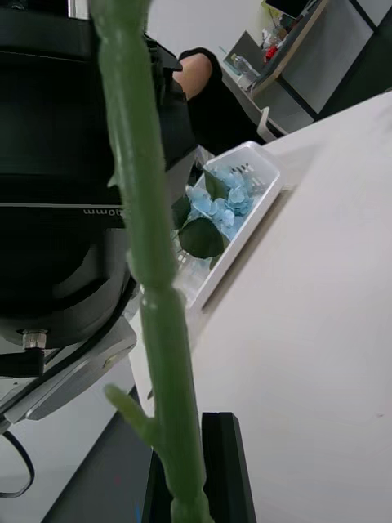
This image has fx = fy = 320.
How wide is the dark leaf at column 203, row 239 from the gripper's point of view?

8.4 centimeters

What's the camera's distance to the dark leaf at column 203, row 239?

68.3 centimeters

